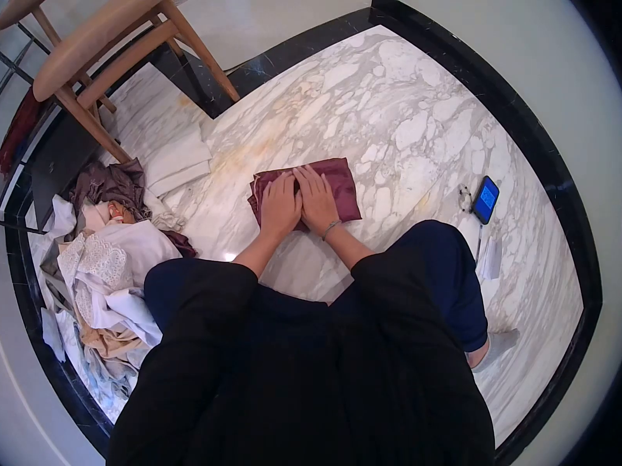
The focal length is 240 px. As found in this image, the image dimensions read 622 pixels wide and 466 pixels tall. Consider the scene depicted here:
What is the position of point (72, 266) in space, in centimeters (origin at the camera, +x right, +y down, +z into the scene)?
(-54.3, 8.6, 33.8)

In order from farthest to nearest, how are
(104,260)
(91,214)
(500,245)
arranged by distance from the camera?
(500,245) > (91,214) > (104,260)

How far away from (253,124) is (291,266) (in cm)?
42.5

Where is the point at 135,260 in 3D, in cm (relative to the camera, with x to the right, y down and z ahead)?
(-39.3, 6.6, 43.1)

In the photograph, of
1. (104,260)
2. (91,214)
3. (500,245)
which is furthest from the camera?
(500,245)

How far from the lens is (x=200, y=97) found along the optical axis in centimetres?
93.9

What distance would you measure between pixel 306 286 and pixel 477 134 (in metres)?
0.80

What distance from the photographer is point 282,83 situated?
667mm

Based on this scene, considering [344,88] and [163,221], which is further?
[344,88]

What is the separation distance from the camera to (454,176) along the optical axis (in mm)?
643

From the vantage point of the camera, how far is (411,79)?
692 millimetres

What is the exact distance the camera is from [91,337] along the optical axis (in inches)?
15.89

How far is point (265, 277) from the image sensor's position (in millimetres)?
582

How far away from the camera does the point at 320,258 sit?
1.945 feet

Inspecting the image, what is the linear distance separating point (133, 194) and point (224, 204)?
0.27 m

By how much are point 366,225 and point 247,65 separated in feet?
2.24

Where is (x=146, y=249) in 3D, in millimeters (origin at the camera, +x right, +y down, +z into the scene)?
(-378, 40, 458)

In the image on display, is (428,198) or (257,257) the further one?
(428,198)

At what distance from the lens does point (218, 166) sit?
0.62m

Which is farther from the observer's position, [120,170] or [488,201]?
[488,201]

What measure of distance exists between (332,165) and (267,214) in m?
0.21

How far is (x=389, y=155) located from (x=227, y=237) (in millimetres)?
509

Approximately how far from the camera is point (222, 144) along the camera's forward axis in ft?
2.07
